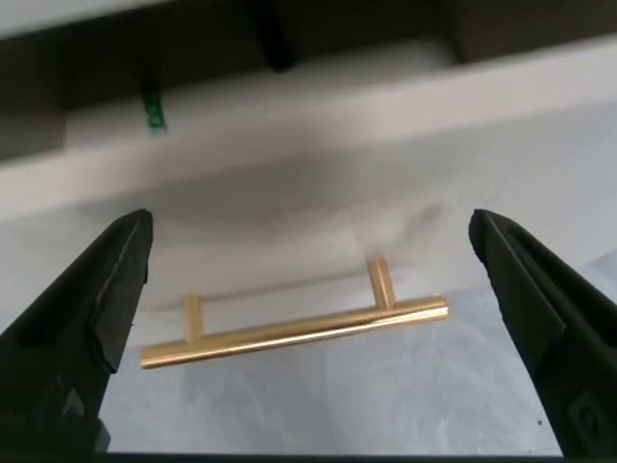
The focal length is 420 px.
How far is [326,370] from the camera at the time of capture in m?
0.650

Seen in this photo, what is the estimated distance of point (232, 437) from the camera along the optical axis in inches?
25.40

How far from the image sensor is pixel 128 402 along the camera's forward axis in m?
0.673

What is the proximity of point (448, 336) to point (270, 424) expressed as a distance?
0.987 feet

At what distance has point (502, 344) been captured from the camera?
632mm

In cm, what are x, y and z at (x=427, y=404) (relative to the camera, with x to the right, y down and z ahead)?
(17.1, 25.0, 61.9)

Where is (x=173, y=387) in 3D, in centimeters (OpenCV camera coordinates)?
(-22.0, 25.5, 67.5)

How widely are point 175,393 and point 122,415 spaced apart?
9.6cm

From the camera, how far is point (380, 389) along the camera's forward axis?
0.632 metres

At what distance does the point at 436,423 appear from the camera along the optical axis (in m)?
0.613

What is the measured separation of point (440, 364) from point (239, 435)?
0.324m

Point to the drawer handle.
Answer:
(291,331)

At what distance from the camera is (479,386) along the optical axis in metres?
0.616

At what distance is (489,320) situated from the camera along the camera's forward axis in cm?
64.5

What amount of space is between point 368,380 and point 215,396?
0.795 feet
